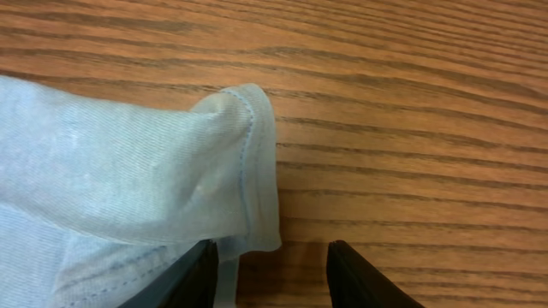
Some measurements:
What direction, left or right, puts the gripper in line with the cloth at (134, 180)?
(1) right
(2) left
2
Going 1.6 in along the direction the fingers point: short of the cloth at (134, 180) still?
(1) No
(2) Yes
1
